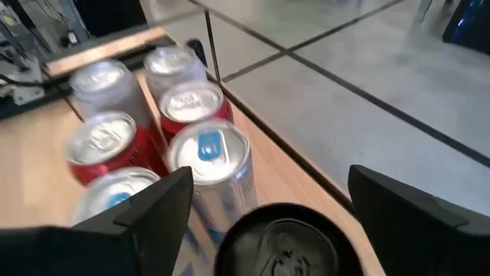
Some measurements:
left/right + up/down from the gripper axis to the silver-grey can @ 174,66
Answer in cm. Left 8.4cm / up 3.5cm
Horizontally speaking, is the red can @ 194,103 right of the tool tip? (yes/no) No
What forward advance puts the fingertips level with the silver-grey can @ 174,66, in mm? 172mm
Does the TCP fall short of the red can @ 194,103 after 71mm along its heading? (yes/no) Yes
